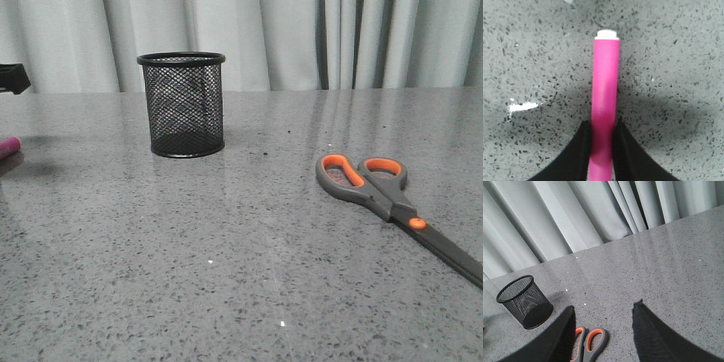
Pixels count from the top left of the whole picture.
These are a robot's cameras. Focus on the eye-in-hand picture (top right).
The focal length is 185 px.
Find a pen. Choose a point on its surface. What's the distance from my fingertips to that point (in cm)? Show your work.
Where the fingertips would meet: at (603, 135), depth: about 11.6 cm
Pen: at (605, 106), depth: about 10.1 cm
Ahead = object depth - fingertip depth = 10.1 - 11.6 = -1.5 cm
Right of the fingertips: about 0.1 cm
Down from the fingertips: about -2.0 cm
Straight-line distance = sqrt(ahead^2 + right^2 + down^2) = sqrt((-1.5)^2 + 0.1^2 + (-2.0)^2) = 2.5 cm
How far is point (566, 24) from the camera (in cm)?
11.9
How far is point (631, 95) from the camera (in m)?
0.13
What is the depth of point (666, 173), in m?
0.07
